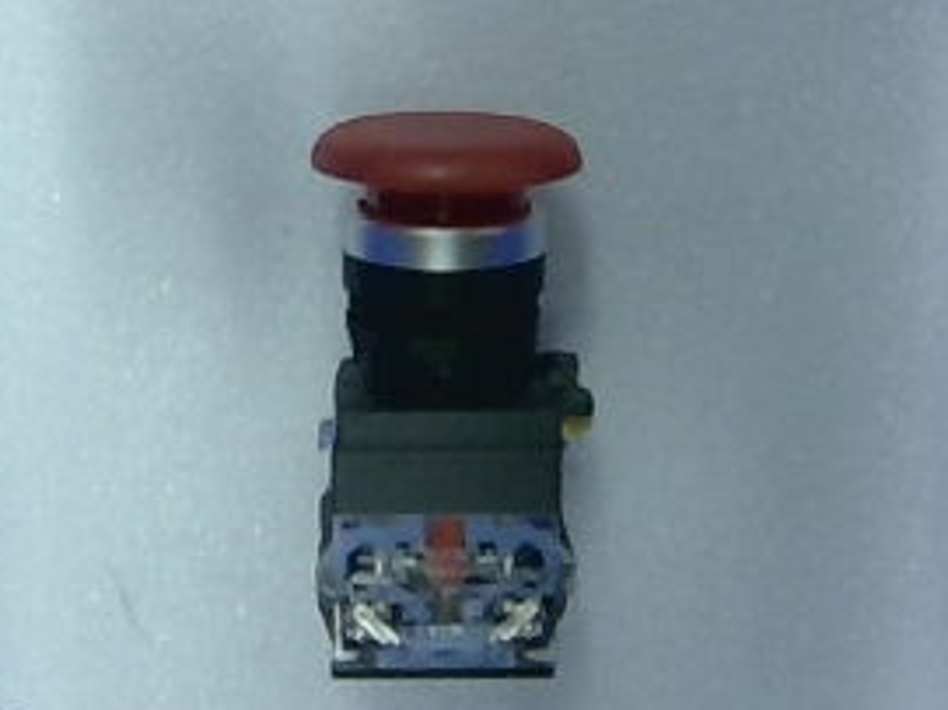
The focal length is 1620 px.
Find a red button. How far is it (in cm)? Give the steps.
Pixel: (432, 166)
Endpoints: (320, 169), (578, 169)
Apparent size = 578 - 320 = 258 px
Physical size ≈ 3.6 cm
Depth = focal length · physical size / apparent size = 1620 · 3.6 / 258 = 22.6 cm
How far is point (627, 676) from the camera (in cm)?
26.2
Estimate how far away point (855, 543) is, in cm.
25.8
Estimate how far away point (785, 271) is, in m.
0.253
